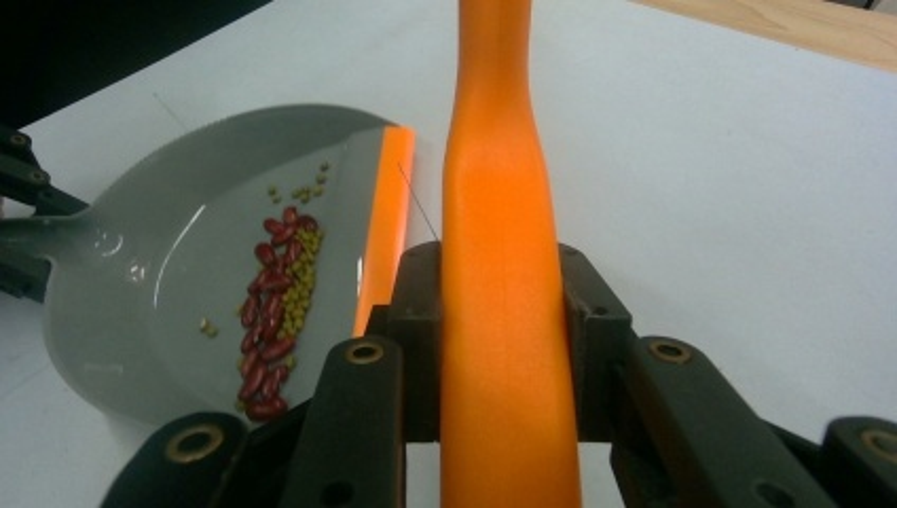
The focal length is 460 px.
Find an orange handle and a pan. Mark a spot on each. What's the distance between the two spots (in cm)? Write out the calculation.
Orange handle: pixel (508, 418), depth ≈ 7.3 cm
Pan: pixel (151, 255), depth ≈ 24.8 cm
Offset across the image ≈ 17.2 cm
Depth offset = 24.8 - 7.3 = 17.5 cm
Total distance = √(offset across the image² + depth offset²) = √(17.2² + 17.5²) = 24.5 cm
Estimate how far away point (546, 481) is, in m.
0.069
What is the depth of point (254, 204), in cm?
26.5
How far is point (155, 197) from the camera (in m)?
0.248
